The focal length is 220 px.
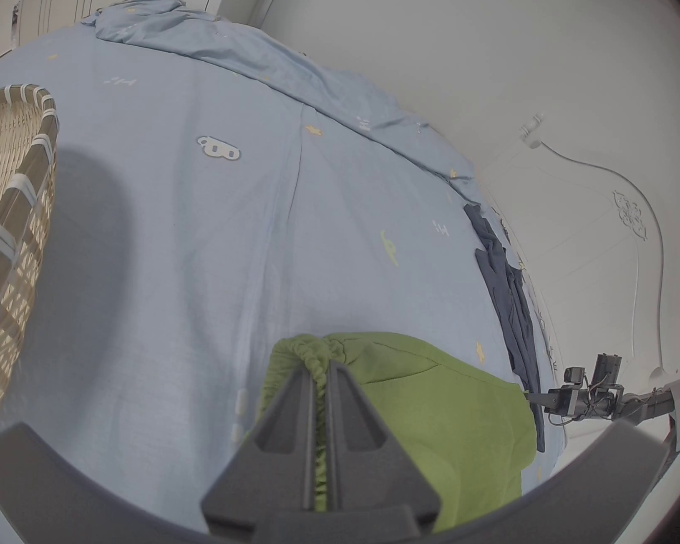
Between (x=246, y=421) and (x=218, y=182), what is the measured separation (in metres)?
0.195

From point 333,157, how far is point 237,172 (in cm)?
17.0

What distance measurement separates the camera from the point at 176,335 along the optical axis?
109 mm

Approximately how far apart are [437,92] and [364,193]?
147.2 cm

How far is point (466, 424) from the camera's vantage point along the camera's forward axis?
0.197 m

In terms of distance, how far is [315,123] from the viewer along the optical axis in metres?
0.337

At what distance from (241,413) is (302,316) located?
8.1 centimetres

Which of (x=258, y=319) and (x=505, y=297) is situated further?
(x=505, y=297)

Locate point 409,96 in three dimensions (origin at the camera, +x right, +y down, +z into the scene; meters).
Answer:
(0.491, -1.145, 1.140)

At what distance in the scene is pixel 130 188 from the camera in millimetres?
120

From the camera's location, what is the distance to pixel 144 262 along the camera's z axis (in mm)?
112

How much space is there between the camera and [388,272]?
0.251 metres

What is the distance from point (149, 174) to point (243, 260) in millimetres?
120

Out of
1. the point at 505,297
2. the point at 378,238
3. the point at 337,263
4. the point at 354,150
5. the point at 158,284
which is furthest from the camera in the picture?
the point at 505,297

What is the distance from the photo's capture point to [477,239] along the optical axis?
1.818 ft

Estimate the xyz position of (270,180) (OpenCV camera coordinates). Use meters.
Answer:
(-0.074, -0.098, 0.212)

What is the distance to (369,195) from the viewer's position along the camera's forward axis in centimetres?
31.1

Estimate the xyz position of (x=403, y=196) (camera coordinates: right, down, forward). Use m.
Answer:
(0.119, -0.138, 0.381)

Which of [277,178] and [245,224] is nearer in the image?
[245,224]

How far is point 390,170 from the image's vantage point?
1.338 feet

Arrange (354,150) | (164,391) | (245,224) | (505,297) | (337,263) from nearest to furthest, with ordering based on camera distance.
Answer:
(164,391)
(245,224)
(337,263)
(354,150)
(505,297)

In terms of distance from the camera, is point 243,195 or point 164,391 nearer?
point 164,391

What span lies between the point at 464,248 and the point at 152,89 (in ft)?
2.081
